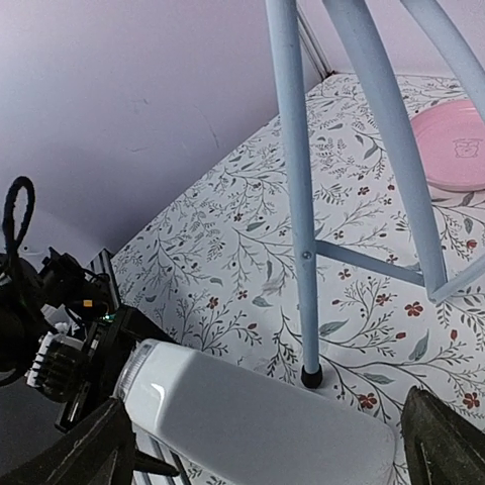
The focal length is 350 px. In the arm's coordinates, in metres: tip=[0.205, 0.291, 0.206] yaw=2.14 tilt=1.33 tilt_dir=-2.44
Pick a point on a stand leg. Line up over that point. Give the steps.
Stand leg: pixel (288, 93)
Spot straight below the gripper: (391, 480)
Gap right in the image ≈ 0.036 m (as if seen from straight overhead; perspective puts the point's pixel left of the landing spot)
Gap up in the image ≈ 0.119 m
Image right, in the arm's axes = (cos(yaw), sin(yaw)) = (cos(2.14), sin(2.14)) = (-0.539, 0.842)
Image up, in the arm's axes = (-sin(yaw), cos(yaw)) = (-0.842, -0.539)
Move = gap right * image right + gap up * image up = 0.036 * (-0.539, 0.842) + 0.119 * (-0.842, -0.539) = (-0.120, -0.034) m
Target = tip + move = (0.205, 0.291) + (-0.120, -0.034) = (0.085, 0.257) m
Length of the move = sqrt((-0.120)^2 + (-0.034)^2) = 0.125 m
Lined up to begin with (within 0.02 m)? 0.125 >= 0.02, so no
